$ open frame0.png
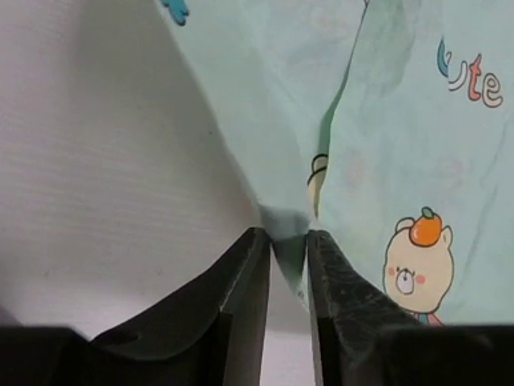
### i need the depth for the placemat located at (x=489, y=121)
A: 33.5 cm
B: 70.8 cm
A

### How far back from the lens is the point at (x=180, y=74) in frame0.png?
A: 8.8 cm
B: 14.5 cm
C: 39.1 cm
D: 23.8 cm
D

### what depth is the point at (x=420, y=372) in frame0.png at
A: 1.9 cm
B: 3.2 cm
B

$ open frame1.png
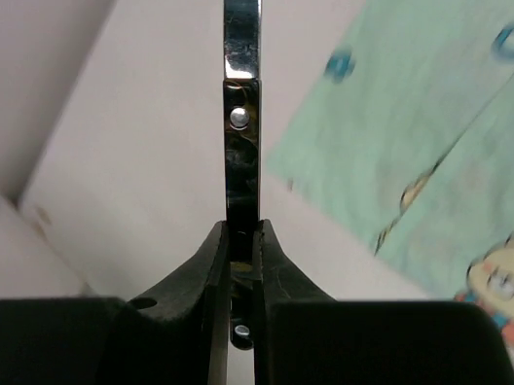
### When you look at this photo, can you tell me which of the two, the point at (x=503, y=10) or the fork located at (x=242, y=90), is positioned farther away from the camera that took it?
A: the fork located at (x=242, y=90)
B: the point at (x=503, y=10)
B

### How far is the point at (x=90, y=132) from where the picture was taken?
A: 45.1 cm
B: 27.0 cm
A

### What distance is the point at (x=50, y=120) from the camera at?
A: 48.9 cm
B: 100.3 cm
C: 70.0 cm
A

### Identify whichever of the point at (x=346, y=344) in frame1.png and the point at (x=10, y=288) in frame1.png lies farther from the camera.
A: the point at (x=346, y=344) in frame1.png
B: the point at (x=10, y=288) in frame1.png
B

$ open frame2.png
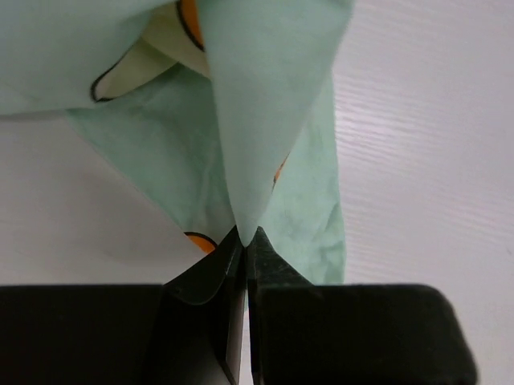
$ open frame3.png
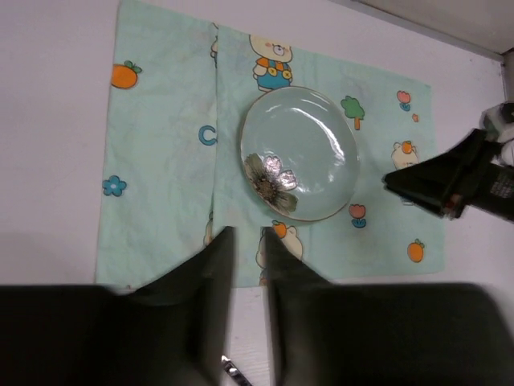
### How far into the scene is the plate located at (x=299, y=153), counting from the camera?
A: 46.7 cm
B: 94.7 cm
A

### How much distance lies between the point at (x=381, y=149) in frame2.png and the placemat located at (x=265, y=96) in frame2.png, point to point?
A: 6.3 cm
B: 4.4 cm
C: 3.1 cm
A

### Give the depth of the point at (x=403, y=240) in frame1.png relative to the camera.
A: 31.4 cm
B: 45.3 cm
A

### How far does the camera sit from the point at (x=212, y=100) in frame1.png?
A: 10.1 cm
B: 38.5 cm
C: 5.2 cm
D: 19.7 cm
B

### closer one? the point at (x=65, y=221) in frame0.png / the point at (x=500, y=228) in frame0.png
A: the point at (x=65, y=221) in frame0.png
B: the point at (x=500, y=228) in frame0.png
A

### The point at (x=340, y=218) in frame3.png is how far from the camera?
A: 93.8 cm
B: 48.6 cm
B

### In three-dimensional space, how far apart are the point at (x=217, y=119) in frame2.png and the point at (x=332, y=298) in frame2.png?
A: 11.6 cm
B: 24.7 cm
A

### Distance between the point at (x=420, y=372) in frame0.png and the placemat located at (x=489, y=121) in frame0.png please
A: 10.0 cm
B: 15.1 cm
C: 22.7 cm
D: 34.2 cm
D

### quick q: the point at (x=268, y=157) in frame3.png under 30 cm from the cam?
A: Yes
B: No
B

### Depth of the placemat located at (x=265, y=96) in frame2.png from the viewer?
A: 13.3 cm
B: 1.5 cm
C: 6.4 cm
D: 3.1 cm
A

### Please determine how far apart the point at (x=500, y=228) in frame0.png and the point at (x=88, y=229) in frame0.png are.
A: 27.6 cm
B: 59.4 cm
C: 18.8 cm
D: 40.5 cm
A

